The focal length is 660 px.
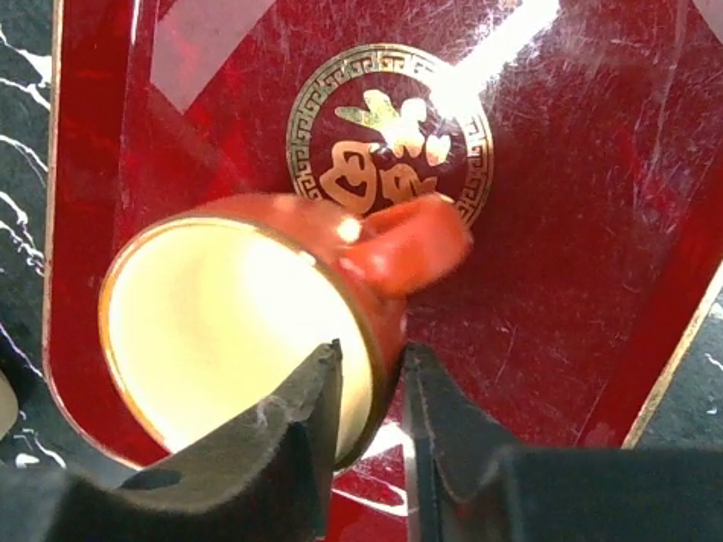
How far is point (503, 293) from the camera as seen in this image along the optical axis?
0.561 ft

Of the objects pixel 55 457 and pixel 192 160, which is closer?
pixel 192 160

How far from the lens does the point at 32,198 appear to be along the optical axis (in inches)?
8.55

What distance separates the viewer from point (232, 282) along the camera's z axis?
15.6 cm

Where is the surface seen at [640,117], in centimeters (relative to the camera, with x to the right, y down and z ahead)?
(6.3, -3.4, 14.5)

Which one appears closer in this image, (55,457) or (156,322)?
(156,322)

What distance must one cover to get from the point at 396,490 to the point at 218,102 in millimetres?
128

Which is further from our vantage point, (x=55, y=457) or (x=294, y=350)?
(x=55, y=457)

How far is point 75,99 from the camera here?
179mm

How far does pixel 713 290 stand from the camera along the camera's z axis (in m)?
0.14

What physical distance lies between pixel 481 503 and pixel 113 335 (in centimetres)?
11.6

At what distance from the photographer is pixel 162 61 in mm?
181

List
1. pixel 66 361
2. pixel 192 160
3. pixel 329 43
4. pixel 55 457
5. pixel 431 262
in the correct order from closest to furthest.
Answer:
1. pixel 431 262
2. pixel 329 43
3. pixel 192 160
4. pixel 66 361
5. pixel 55 457

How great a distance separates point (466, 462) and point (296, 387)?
4.2cm

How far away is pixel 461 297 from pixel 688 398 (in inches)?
2.54

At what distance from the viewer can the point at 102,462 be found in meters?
0.25

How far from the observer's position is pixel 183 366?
0.503 ft

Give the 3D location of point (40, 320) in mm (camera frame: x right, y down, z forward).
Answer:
(-111, 17, 236)

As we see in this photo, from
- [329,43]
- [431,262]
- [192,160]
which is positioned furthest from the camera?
[192,160]

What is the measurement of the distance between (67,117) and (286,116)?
0.06 meters

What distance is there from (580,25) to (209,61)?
0.09m

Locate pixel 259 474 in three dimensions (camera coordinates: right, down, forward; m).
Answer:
(-0.011, 0.023, 0.075)

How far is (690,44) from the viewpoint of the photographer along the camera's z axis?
137mm
